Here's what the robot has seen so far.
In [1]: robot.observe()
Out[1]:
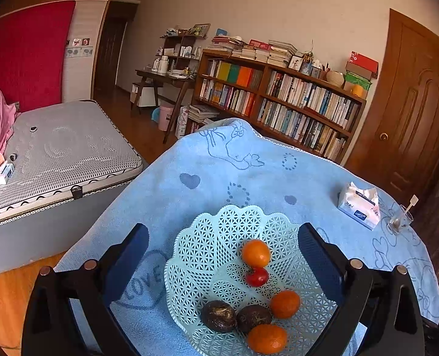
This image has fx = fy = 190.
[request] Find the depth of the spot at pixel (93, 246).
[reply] 0.5 ft
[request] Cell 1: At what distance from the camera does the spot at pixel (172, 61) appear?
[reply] 7.1 ft
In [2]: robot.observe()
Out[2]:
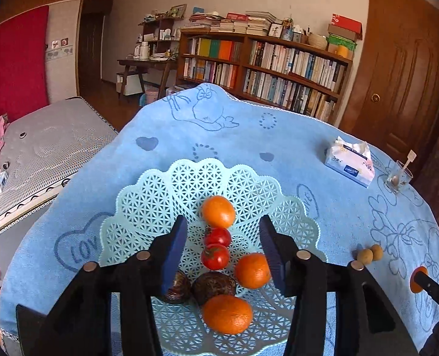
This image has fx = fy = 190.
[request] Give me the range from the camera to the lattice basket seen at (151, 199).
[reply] 0.7 ft
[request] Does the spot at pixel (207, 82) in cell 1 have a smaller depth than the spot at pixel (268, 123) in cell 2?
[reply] no
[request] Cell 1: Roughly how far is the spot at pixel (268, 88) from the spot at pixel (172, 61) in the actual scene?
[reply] 5.2 ft
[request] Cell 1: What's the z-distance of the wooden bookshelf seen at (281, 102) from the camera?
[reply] 4.3 ft
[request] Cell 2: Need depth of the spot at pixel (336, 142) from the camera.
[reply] 1.2 ft
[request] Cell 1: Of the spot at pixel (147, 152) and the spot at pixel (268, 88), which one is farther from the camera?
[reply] the spot at pixel (147, 152)
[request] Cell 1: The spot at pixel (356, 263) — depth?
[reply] 0.2 ft
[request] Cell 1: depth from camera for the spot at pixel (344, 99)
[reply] 3.3 ft
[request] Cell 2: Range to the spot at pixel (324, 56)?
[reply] 3.0 ft
